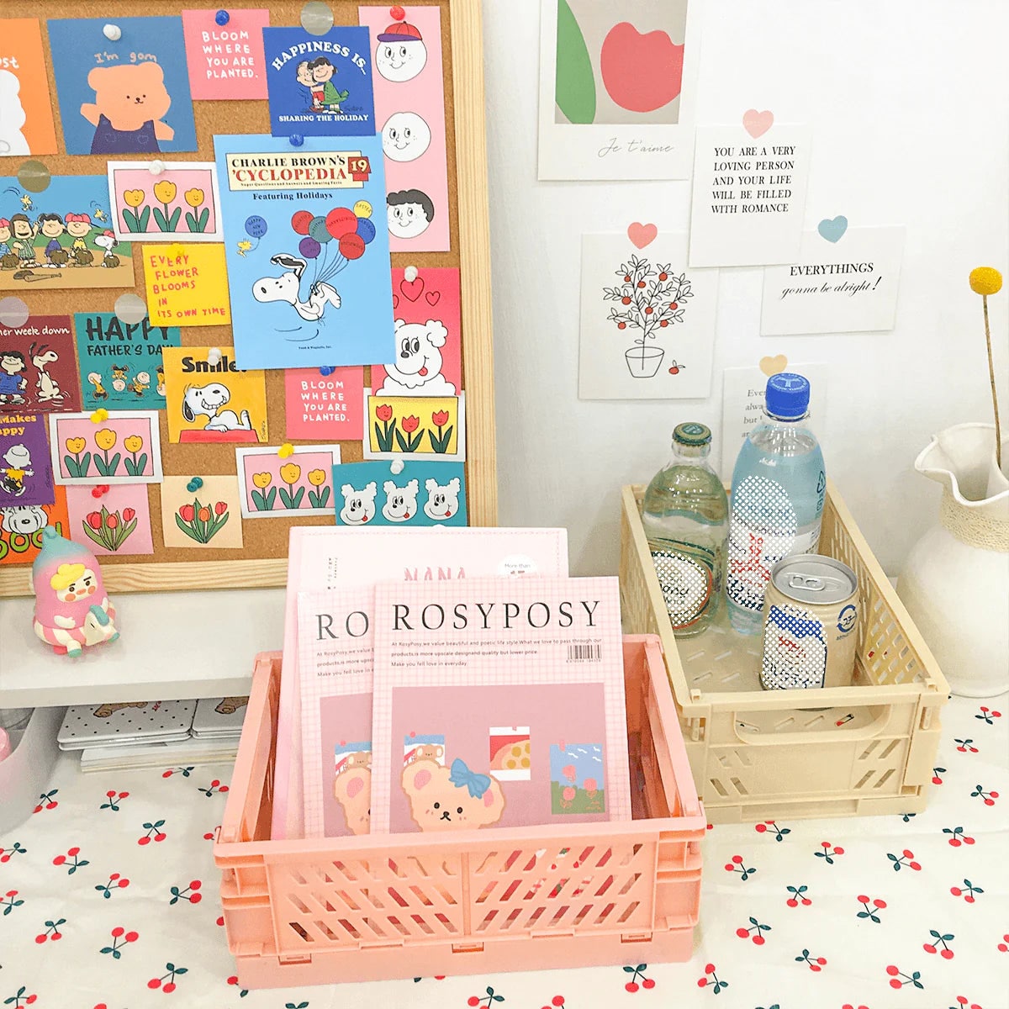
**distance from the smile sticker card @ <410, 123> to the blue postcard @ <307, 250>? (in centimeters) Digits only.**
10.7

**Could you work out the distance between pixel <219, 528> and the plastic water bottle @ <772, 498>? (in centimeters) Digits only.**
38.3

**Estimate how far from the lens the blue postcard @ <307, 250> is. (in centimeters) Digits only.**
108.4

